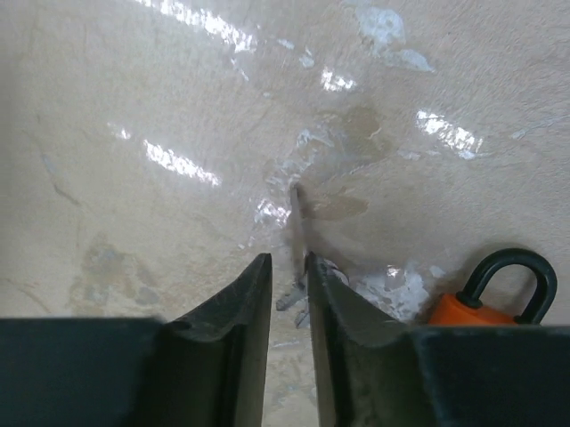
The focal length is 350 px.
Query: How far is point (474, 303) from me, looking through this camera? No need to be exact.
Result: Roughly 14cm from the viewpoint.
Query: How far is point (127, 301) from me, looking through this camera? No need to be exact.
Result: Roughly 20cm from the viewpoint.
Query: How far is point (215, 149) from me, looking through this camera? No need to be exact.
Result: Roughly 16cm from the viewpoint.
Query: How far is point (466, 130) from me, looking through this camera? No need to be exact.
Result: Roughly 14cm from the viewpoint.
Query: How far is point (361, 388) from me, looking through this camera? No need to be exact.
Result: Roughly 6cm from the viewpoint.
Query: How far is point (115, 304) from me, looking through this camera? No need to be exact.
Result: Roughly 20cm from the viewpoint.
